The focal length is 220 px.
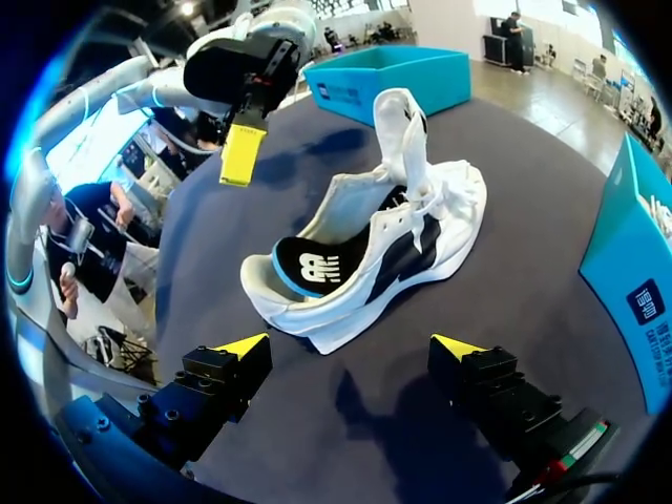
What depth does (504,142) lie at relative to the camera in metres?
0.308

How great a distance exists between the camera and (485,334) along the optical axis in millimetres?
184

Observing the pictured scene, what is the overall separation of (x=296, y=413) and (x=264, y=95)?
1.010 feet

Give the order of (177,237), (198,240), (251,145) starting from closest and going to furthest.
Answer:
(251,145) → (198,240) → (177,237)

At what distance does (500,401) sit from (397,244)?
0.441ft

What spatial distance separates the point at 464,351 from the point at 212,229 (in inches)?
18.87

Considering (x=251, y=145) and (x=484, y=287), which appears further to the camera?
(x=484, y=287)

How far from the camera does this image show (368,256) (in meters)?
0.154

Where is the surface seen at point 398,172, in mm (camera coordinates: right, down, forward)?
(42, -75, 181)

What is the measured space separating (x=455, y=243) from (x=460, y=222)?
2.2 cm

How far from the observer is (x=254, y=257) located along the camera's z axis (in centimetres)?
16.1

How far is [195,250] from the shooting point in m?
0.387

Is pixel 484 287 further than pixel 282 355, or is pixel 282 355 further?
pixel 282 355

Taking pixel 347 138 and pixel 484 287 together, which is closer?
pixel 484 287

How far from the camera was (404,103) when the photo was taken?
0.422 ft

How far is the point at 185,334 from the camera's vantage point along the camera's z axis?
0.286 metres

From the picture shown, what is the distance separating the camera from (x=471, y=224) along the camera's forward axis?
0.203m

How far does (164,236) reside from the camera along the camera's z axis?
0.488 m

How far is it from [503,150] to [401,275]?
13.14 inches

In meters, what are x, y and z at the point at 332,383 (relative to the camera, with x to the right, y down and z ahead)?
(-0.019, 0.131, 0.203)

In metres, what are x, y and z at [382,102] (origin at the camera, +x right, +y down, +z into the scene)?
(0.025, -0.122, 0.141)

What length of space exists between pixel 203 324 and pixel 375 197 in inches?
12.53

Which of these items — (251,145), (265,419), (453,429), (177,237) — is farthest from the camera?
(177,237)
